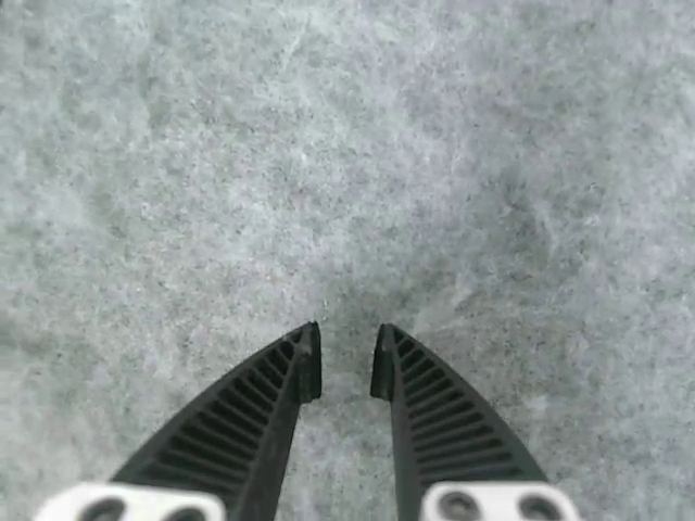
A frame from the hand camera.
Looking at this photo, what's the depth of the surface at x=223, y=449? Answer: 0.085 metres
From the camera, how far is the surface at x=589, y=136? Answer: 0.160 metres
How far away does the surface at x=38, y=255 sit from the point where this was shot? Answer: 0.142 metres
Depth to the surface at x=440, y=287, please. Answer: 0.153 metres
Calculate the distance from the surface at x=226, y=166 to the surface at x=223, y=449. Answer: 0.091 metres
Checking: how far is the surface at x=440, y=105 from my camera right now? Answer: 0.157 metres
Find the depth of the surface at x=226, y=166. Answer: 0.150 metres
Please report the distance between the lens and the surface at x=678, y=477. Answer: 0.155 metres
